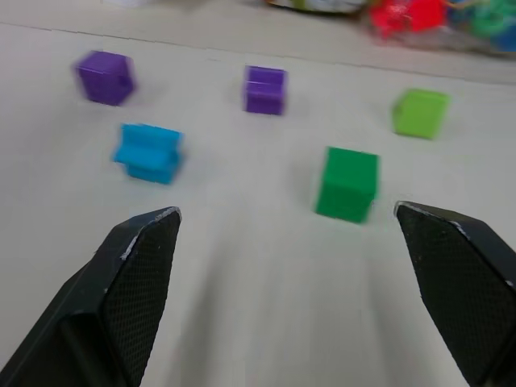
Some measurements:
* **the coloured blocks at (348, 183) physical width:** 2.8 centimetres
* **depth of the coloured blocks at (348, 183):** 15.9 centimetres
